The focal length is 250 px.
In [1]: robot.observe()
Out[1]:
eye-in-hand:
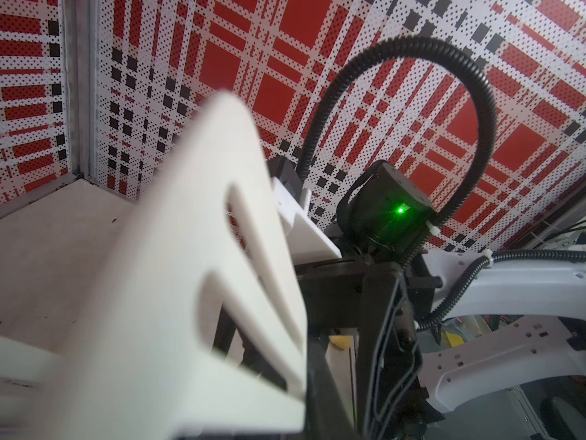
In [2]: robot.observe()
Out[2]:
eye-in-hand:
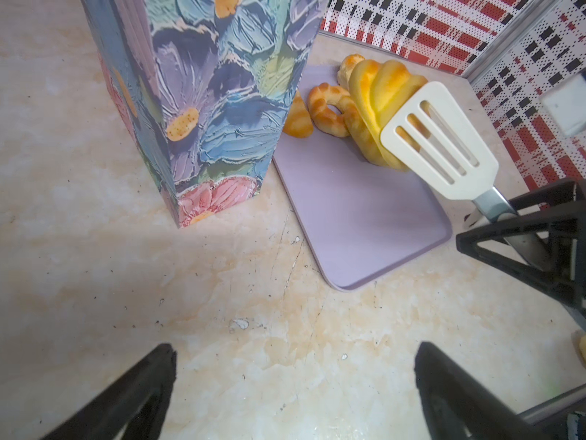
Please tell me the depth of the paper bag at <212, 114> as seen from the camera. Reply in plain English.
As far as I can tell, the paper bag at <212, 114> is 17 cm from the camera.

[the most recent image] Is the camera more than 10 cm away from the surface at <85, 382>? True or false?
true

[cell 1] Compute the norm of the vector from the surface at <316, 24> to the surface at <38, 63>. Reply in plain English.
Measured point to point, the surface at <316, 24> and the surface at <38, 63> are 49 cm apart.

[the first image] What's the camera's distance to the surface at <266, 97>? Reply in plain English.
The surface at <266, 97> is at a depth of 49 cm.

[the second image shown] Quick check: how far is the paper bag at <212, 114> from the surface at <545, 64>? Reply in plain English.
The straight-line distance between the paper bag at <212, 114> and the surface at <545, 64> is 86 cm.

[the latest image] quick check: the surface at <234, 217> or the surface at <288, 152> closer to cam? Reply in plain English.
Looking at the surface at <234, 217> and the surface at <288, 152>, the camera sits closer to the surface at <234, 217>.

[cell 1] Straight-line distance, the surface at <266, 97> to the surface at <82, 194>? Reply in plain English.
The vector from the surface at <266, 97> to the surface at <82, 194> has a length of 44 cm.

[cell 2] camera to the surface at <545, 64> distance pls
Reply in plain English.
Relative to the camera, the surface at <545, 64> sits at a depth of 60 cm.

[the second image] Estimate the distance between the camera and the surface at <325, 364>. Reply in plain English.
Looking through the camera, the surface at <325, 364> is about 28 cm away.

